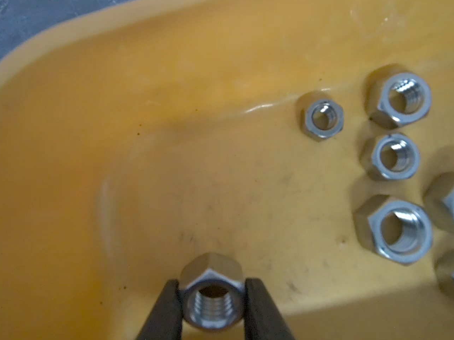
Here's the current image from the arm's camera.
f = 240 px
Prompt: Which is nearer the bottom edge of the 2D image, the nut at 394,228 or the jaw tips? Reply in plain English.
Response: The jaw tips are nearer the bottom of the 2D image than the nut at 394,228.

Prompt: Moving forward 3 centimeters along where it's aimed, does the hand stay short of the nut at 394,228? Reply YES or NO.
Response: NO.

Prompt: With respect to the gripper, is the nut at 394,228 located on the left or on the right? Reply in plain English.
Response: Measured against the claw, the nut at 394,228 lies right.

